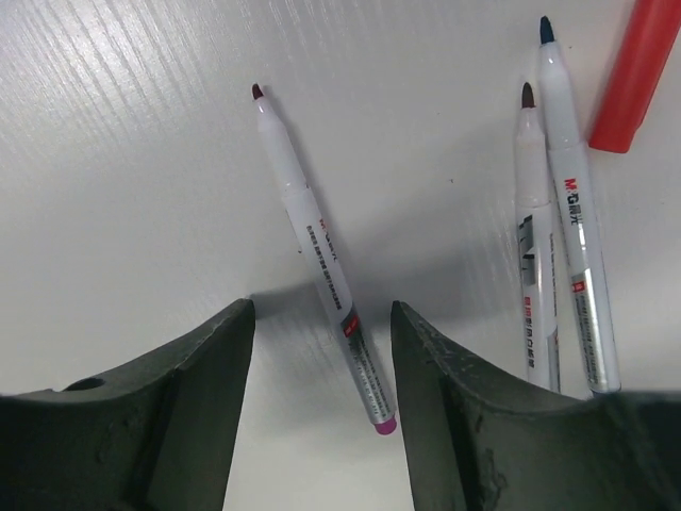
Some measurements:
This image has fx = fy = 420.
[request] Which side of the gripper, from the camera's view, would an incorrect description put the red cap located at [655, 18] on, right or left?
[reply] Left.
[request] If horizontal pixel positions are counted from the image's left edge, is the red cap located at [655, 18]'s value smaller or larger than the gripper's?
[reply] Larger.
